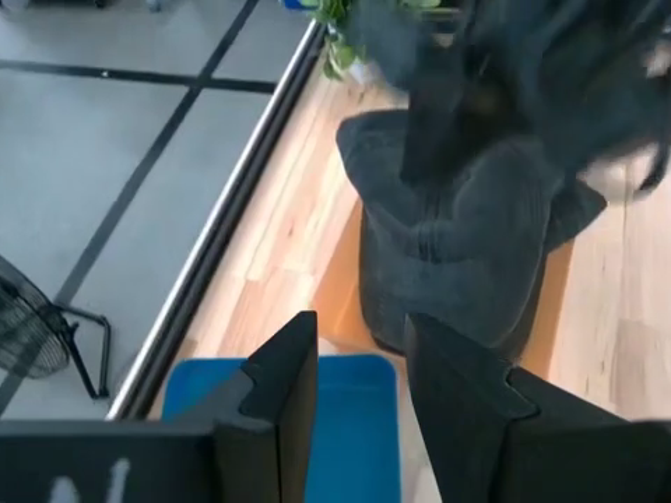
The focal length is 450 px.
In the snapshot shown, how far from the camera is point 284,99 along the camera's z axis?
600 millimetres

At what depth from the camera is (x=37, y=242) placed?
5.759 feet

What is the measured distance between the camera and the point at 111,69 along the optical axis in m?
2.311

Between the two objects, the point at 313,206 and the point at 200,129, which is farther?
the point at 200,129

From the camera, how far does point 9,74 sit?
2.453 meters

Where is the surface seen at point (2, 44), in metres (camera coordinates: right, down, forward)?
(-1.998, -1.244, 2.636)

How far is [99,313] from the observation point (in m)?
1.529

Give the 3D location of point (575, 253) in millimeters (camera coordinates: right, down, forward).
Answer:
(229, 2, 438)

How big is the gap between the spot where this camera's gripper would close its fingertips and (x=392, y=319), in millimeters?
240

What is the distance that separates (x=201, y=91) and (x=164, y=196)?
1.992 feet

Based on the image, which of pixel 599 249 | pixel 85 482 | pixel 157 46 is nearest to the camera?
pixel 85 482

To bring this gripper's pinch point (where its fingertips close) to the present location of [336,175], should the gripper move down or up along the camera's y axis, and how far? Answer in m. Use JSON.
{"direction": "up", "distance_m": 0.110}

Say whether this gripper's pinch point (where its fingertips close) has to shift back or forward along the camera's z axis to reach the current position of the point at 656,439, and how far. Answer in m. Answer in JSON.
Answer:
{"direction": "back", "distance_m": 0.072}

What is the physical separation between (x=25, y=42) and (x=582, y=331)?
10.736 feet

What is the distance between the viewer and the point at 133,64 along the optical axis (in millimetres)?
2293

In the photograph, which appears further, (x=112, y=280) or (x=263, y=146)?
(x=112, y=280)

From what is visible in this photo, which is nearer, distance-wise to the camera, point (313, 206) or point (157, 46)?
point (313, 206)

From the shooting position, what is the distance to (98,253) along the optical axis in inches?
65.81

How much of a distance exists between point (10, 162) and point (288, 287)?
2.204 metres

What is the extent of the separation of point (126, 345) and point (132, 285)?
225 millimetres

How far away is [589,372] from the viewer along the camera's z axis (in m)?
0.382

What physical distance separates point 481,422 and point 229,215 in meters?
0.474

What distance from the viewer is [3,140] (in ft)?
7.053

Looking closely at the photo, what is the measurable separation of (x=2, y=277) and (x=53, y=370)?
361 mm

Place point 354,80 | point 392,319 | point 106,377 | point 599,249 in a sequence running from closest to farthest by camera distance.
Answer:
point 392,319, point 599,249, point 354,80, point 106,377

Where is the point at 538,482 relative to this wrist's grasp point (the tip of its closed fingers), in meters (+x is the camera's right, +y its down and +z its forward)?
(0.017, 0.007, -0.056)

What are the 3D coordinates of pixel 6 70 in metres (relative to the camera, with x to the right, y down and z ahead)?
(-1.850, -1.018, 2.472)
